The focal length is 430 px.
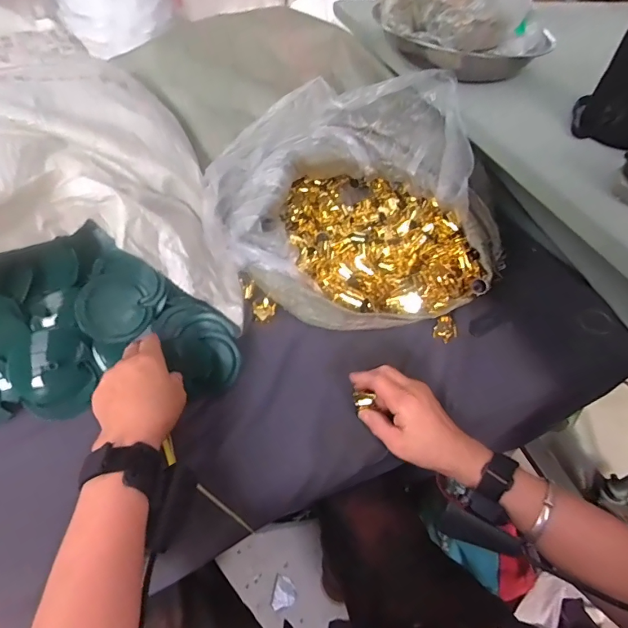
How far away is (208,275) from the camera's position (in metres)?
0.517

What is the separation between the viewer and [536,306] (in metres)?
0.674

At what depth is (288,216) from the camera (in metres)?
0.616

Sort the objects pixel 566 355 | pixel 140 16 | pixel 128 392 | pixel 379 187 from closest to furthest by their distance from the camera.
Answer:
pixel 128 392, pixel 566 355, pixel 379 187, pixel 140 16

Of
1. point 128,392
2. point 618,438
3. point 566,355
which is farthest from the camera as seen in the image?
point 618,438

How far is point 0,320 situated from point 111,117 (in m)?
0.270

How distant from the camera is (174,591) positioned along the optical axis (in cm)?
41.6

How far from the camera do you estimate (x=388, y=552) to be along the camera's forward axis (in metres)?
0.455

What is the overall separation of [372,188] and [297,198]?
0.551 feet

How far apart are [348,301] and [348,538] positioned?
10.75 inches

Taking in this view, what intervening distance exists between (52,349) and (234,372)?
0.222 meters

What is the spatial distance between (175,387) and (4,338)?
20.3 cm

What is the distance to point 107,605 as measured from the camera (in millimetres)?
264

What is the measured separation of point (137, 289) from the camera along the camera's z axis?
497 mm

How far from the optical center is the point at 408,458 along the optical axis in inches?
16.93

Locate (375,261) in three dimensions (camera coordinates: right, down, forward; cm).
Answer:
(7.8, -6.7, 55.3)

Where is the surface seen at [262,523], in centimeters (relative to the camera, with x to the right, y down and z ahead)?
(-5.0, 20.3, 41.9)

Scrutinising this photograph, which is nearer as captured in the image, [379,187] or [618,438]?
[379,187]

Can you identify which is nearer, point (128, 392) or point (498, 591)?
point (128, 392)

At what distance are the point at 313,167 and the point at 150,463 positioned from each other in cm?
45.3

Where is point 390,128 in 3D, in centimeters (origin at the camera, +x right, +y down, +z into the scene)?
(10.8, -26.1, 60.9)

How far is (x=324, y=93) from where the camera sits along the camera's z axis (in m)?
0.572

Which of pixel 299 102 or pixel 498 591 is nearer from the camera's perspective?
pixel 299 102
